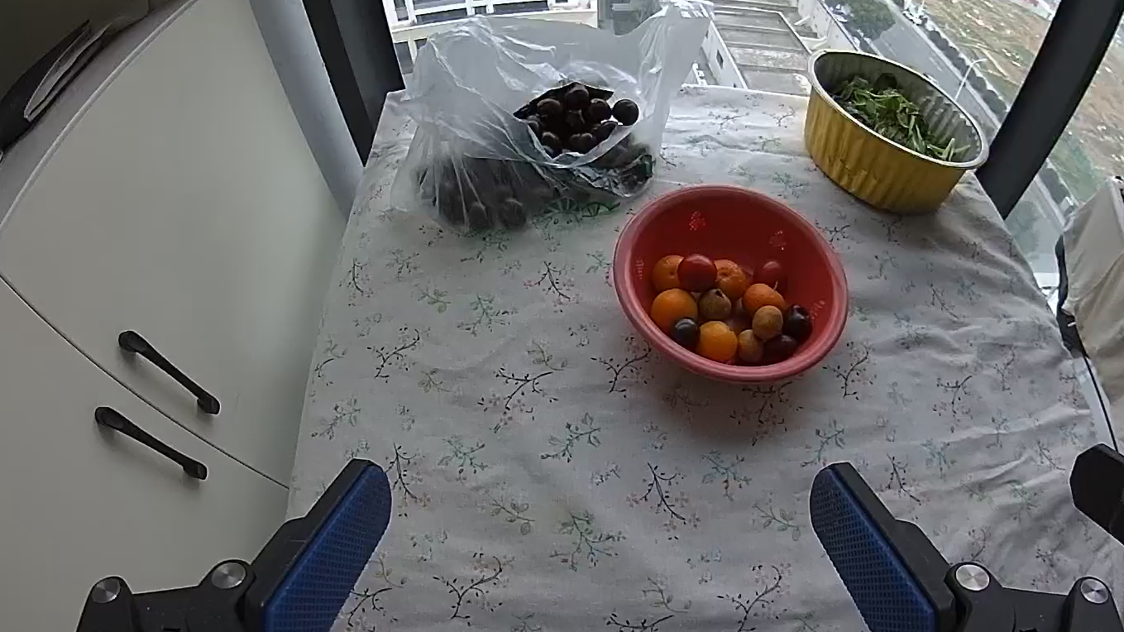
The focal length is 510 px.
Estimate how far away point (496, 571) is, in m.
0.328
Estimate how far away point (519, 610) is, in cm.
31.4
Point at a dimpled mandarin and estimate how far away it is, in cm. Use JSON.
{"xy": [719, 345], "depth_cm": 39.6}
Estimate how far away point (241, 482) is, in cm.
39.1
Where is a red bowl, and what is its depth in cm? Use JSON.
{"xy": [741, 225], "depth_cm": 46.3}
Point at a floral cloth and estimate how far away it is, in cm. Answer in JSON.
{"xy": [599, 621], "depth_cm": 31.1}
